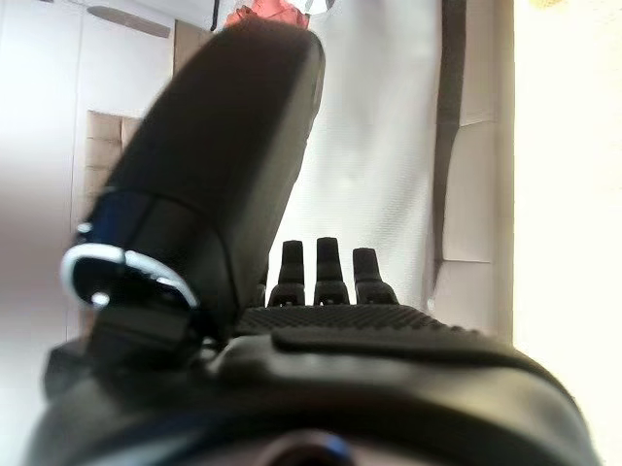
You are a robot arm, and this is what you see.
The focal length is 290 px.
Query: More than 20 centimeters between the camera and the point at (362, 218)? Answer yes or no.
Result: yes
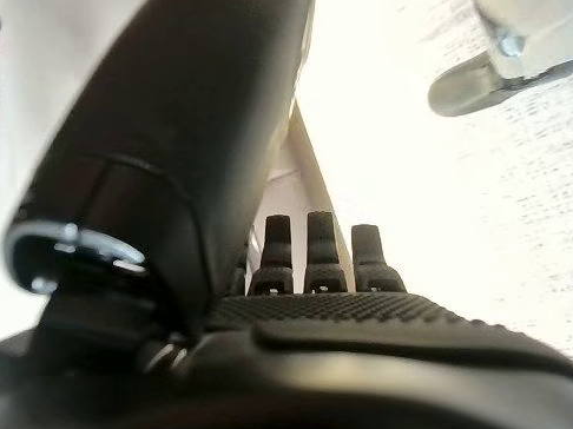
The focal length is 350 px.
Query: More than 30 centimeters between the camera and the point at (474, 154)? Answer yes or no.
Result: yes
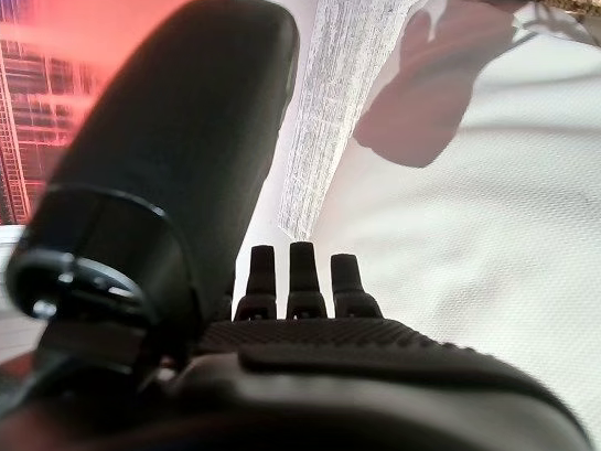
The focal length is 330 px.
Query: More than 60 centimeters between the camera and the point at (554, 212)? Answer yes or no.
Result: no
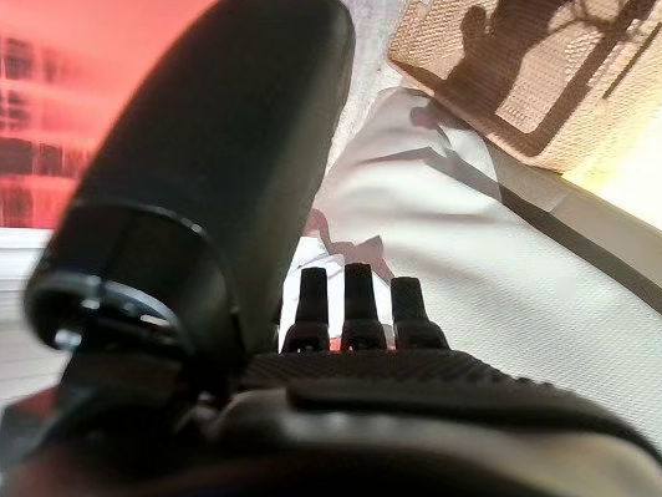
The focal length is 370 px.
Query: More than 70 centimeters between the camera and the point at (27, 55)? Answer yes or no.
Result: yes
